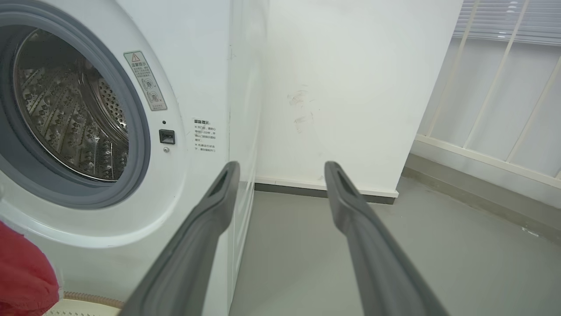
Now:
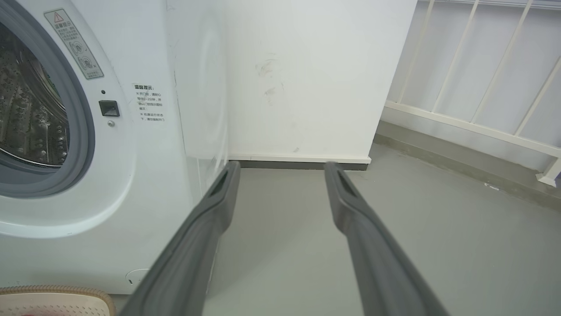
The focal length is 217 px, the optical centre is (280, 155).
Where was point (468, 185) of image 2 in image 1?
[503, 229]
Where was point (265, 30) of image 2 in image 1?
[300, 64]
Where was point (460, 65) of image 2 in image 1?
[494, 102]
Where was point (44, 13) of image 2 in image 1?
[124, 53]
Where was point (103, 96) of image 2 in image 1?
[163, 125]
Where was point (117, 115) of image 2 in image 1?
[173, 143]
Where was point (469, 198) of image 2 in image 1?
[505, 243]
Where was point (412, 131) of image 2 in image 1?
[442, 166]
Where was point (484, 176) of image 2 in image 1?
[521, 219]
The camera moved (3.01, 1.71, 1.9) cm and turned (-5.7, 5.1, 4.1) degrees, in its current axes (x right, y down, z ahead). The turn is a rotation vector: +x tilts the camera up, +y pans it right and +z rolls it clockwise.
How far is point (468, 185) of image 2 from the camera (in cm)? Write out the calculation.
Same point in image 1: (503, 229)
Lens distortion: too large to triangulate
Depth ≈ 107.6 cm
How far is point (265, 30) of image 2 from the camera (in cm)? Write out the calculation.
Same point in image 1: (300, 64)
Lens distortion: small
With the camera's turn undone = (300, 64) rotated by (5.7, -5.1, -4.1) degrees = (273, 37)
Shift in x = 273 − 265 = 8 px, too small to triangulate
Depth ≈ 78.6 cm
